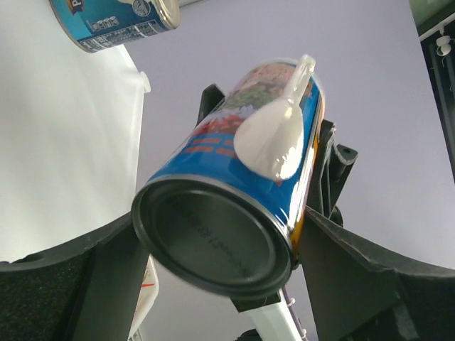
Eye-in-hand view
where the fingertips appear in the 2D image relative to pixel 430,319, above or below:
above
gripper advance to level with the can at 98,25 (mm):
228
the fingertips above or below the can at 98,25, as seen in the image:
below
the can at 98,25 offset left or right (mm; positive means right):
-136
